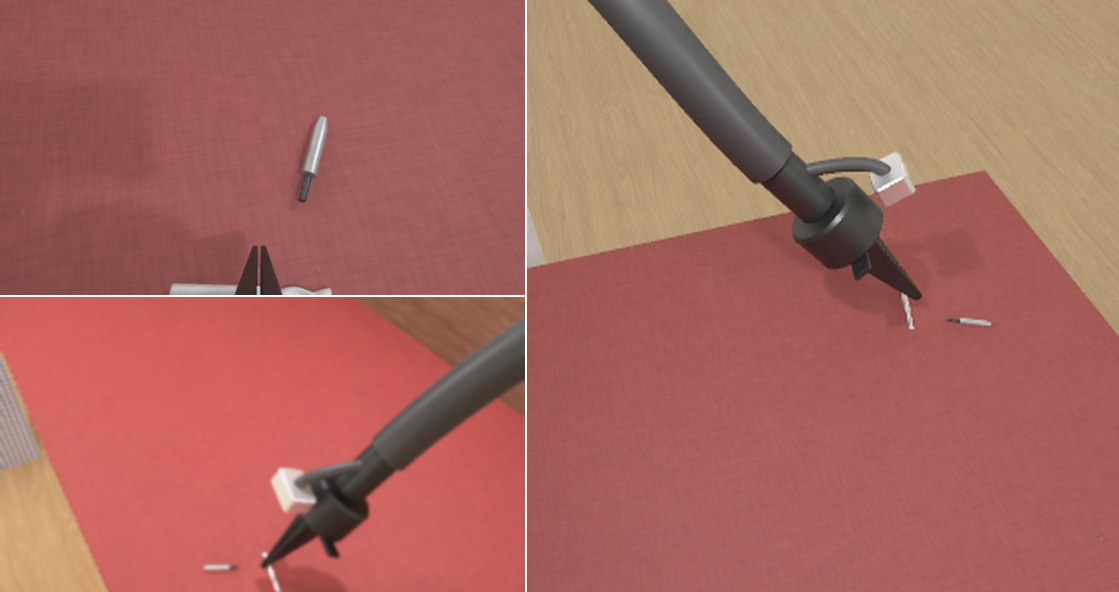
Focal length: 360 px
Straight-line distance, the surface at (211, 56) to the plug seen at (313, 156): 8 centimeters.
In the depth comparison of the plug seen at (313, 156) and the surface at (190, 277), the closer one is the surface at (190, 277).
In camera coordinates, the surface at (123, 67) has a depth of 20 centimeters.
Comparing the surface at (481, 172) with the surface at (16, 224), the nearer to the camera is the surface at (16, 224).
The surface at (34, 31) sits 20 centimeters from the camera.
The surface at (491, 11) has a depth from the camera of 25 centimeters.
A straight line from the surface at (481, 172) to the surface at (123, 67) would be 20 centimeters long.
